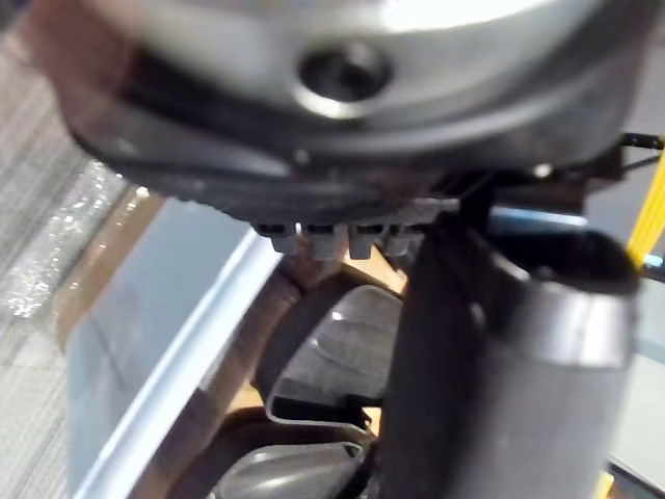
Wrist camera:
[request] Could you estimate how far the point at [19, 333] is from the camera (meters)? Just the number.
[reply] 0.613
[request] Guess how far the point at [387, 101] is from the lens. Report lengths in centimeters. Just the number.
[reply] 4.2
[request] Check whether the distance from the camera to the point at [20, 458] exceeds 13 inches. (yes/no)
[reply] Yes.
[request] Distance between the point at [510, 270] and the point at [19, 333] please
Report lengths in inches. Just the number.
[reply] 35.4
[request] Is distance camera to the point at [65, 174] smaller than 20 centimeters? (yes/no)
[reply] No.
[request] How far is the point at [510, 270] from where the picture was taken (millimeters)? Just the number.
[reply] 43
